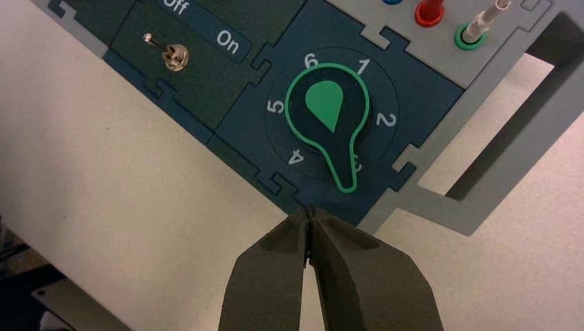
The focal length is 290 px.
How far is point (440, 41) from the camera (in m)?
0.149
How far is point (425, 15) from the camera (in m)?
0.147
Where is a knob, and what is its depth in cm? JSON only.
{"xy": [328, 118], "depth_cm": 14.0}
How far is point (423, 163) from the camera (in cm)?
15.1
